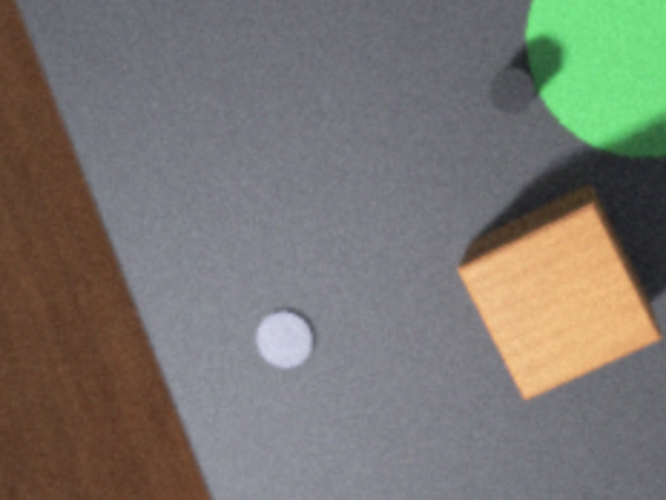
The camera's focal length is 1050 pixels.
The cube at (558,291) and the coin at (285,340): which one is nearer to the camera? the cube
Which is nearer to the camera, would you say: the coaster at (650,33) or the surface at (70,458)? the coaster at (650,33)
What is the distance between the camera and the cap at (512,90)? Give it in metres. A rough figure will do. 0.38 m
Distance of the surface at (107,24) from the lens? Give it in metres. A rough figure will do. 0.43 m
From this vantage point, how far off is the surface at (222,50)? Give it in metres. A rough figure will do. 0.42 m
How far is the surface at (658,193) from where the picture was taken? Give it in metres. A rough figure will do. 0.40 m
